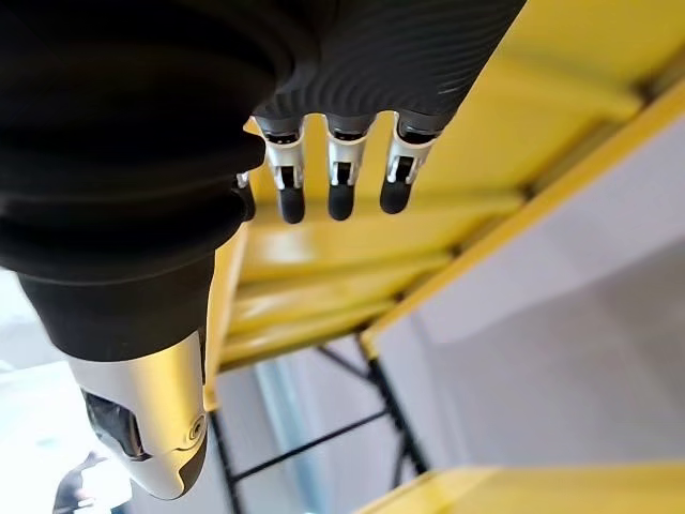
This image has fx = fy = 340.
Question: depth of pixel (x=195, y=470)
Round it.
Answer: approximately 9 cm

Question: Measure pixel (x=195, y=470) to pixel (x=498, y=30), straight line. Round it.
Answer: approximately 13 cm

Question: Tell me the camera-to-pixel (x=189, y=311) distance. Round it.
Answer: approximately 7 cm

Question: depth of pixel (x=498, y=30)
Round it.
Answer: approximately 6 cm

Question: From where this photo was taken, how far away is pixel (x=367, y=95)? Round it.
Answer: approximately 8 cm

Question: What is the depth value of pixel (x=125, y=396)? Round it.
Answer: approximately 7 cm

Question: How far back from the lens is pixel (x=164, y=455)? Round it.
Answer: approximately 8 cm

